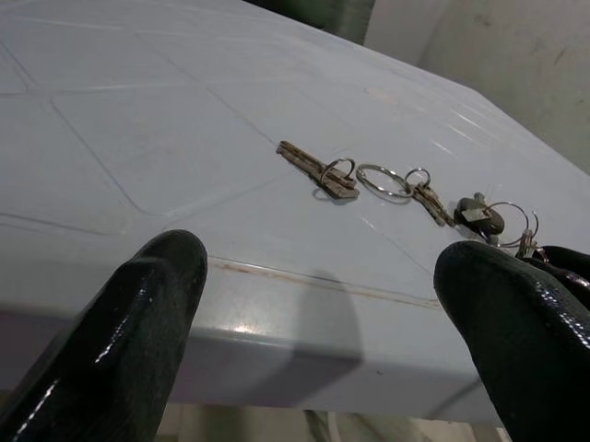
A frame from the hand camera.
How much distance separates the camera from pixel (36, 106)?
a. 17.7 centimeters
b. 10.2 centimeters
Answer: a. 17.7 centimeters
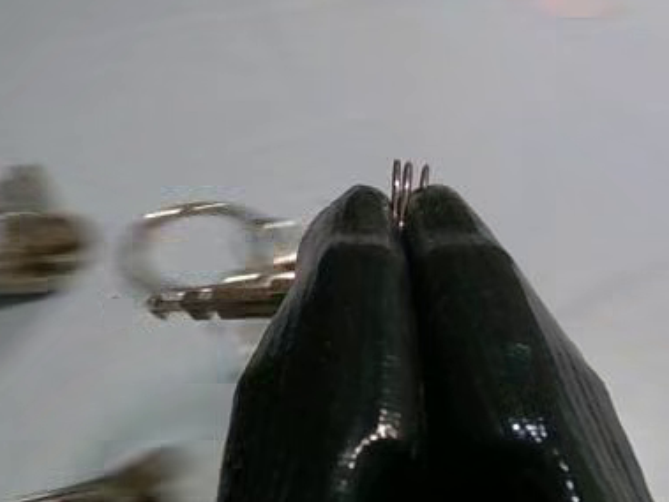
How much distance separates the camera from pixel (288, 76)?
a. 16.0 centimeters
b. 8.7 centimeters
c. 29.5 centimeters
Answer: c. 29.5 centimeters
